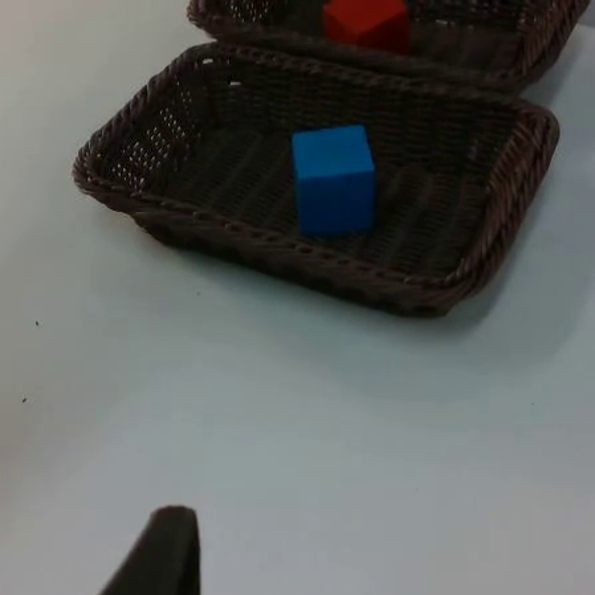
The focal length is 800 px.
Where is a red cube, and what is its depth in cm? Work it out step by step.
Position in the image: (362, 23)
Endpoints: (325, 27), (410, 27)
Apparent size = 410 − 325 = 85 px
Physical size ≈ 6.6 cm
Depth = focal length × physical size ÷ apparent size = 800 × 6.6 ÷ 85 = 62.1 cm
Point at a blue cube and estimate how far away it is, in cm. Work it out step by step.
Position in the image: (333, 159)
Endpoints: (331, 129), (339, 232)
Apparent size = √((339 − 331)² + (232 − 129)²) = 103 px
Physical size ≈ 6.9 cm
Depth = focal length × physical size ÷ apparent size = 800 × 6.9 ÷ 103 = 53.6 cm
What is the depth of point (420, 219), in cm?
55.5
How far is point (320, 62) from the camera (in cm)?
60.4
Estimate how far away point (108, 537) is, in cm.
43.5
